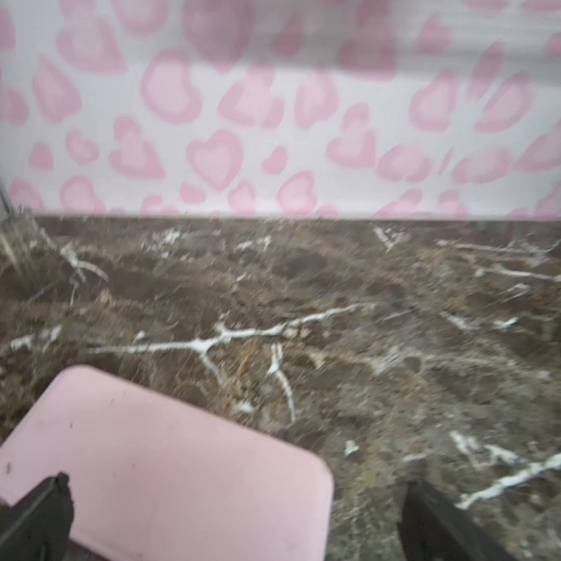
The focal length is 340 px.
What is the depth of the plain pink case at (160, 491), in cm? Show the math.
Actual span ≈ 20.1 cm
Edge pixels: (11, 433), (323, 556)
Span in the image = √((323 − 11)² + (556 − 433)²) = 335 px
Distance = focal length × actual span / span in the image = 340 × 20.1 / 335 = 20.4 cm
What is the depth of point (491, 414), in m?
0.28
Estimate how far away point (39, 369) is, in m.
0.29
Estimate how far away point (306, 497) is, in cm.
20.3
